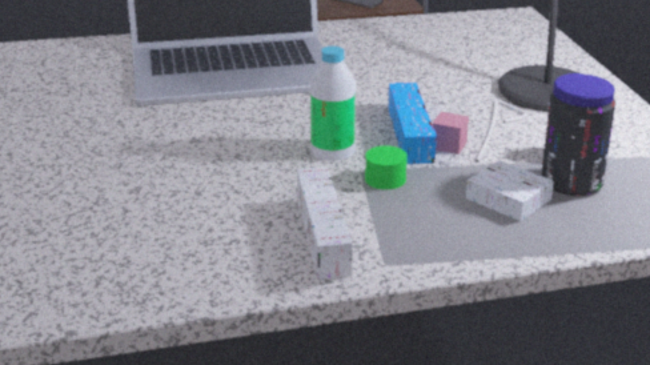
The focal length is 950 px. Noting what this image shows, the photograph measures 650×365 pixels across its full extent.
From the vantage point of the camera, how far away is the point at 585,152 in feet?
3.823

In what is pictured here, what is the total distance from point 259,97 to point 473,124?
1.100 ft

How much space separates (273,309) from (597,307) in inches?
58.08

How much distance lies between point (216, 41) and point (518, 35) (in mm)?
548

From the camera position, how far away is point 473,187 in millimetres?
1183

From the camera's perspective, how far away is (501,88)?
146.7 cm

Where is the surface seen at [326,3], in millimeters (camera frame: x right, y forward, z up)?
(5, 2686, 512)

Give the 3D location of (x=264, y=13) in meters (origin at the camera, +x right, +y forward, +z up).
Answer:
(-0.105, 1.641, 0.293)

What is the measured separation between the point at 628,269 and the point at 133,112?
75.0 cm

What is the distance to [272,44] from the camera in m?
1.631

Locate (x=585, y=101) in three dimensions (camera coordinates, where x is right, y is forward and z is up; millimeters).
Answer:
(318, 1135, 98)

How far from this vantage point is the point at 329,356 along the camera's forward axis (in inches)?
84.49

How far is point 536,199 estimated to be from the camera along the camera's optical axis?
3.812 ft

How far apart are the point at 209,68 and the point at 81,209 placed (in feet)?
1.409

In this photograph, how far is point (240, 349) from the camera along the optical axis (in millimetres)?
2171

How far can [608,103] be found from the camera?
3.753 ft

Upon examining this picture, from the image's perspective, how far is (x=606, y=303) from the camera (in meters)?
2.299
